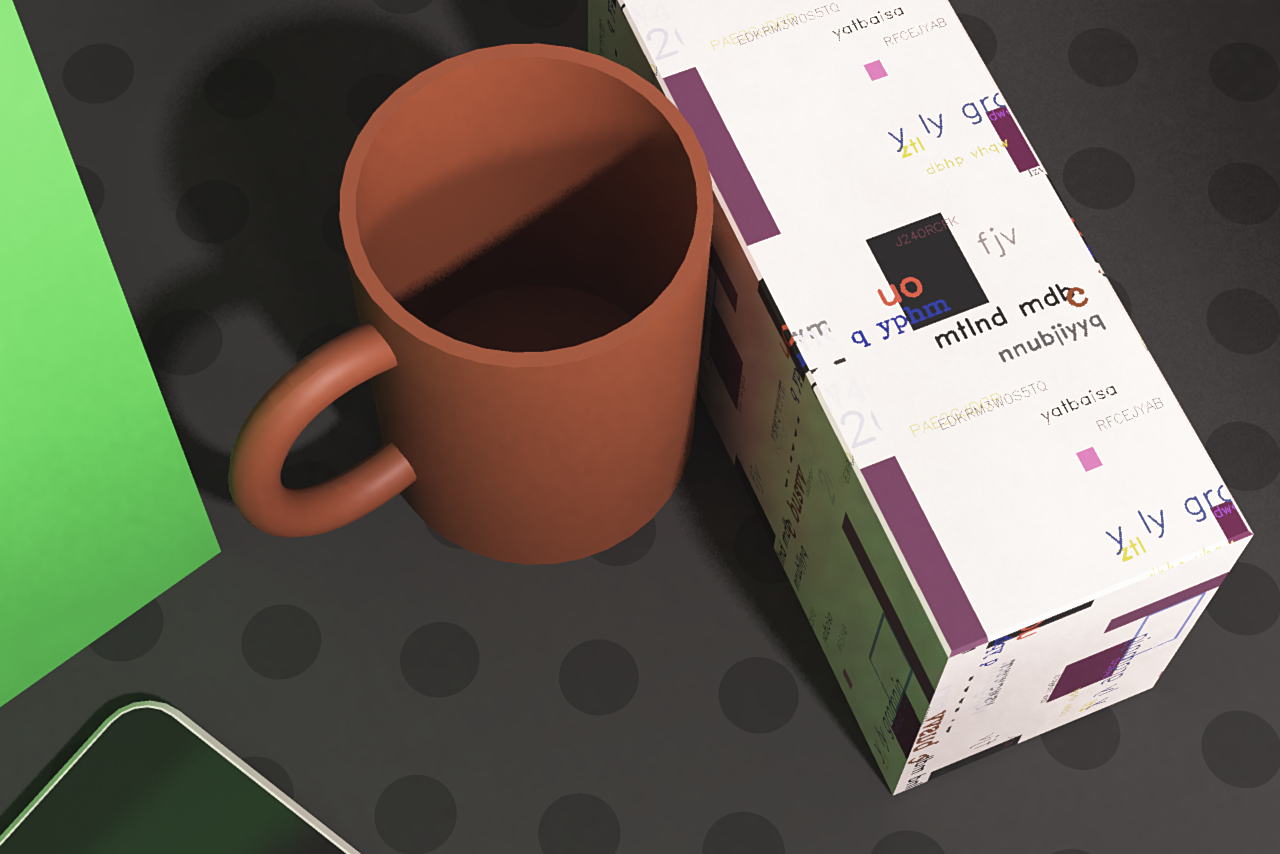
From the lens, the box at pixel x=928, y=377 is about 44 cm away.
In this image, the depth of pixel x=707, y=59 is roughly 47 cm.
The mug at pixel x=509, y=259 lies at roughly 52 cm from the camera.
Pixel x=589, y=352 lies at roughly 43 cm from the camera.
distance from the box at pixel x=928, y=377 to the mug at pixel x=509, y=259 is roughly 12 cm
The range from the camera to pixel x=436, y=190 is 49 cm.
